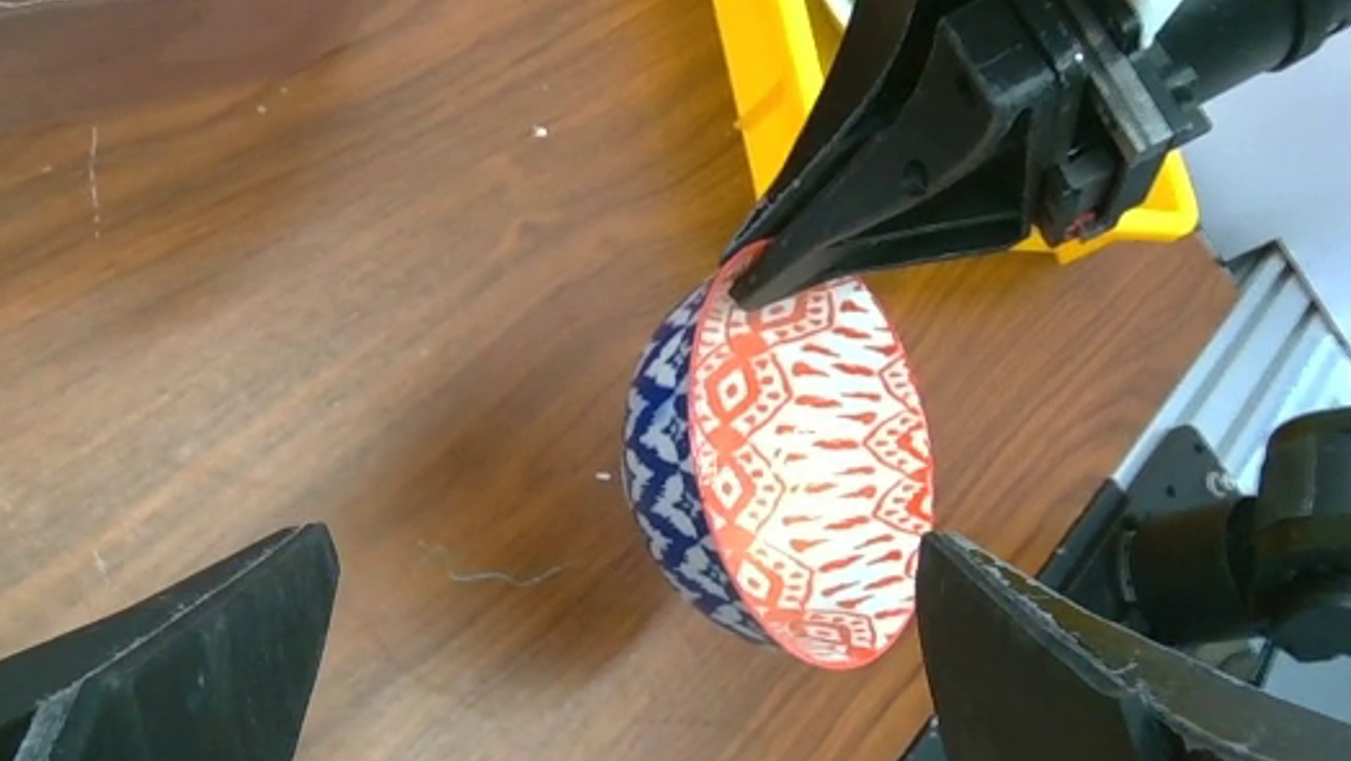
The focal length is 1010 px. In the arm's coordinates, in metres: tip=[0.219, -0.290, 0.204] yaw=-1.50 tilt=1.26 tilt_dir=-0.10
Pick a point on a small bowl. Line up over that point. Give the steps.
Small bowl: at (777, 475)
Going straight down, the gripper lands at: (355, 676)
Error right in the picture ≈ 0.112 m
Error up in the picture ≈ 0.061 m
Picture right, in the arm's axes = (cos(yaw), sin(yaw)) = (cos(-1.50), sin(-1.50)) = (0.071, -0.997)
Picture up, in the arm's axes = (-sin(yaw), cos(yaw)) = (0.997, 0.071)
Move = error right × picture right + error up × picture up = 0.112 × (0.071, -0.997) + 0.061 × (0.997, 0.071) = (0.069, -0.107) m
Target = tip + move = (0.219, -0.290) + (0.069, -0.107) = (0.288, -0.397) m
Distance to move = √(0.069² + (-0.107)²) = 0.127 m
Already lined up (within 0.02 m)? 0.127 ≥ 0.02, so no
